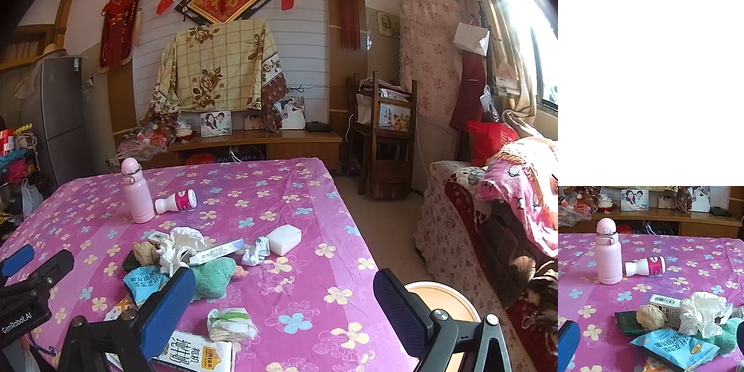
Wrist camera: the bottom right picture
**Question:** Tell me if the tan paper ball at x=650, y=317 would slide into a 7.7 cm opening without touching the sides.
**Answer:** Yep.

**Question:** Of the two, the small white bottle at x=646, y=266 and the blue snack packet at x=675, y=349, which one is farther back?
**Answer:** The small white bottle.

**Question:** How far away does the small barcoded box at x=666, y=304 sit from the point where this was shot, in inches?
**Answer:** Roughly 13.1 in.

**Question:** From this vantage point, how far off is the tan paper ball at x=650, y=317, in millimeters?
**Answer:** Roughly 304 mm.

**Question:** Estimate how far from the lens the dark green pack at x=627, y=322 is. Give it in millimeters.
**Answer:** Roughly 325 mm.

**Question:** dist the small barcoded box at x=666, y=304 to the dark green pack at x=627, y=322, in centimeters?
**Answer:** Roughly 7.9 cm.

